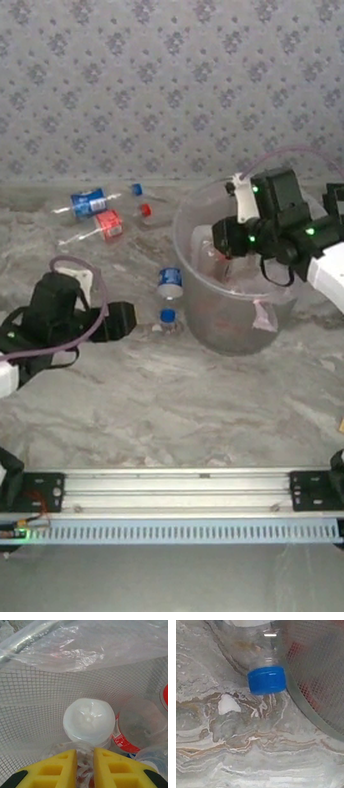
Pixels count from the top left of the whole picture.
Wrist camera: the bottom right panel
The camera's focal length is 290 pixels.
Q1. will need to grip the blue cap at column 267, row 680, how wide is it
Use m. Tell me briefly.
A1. roughly 0.031 m

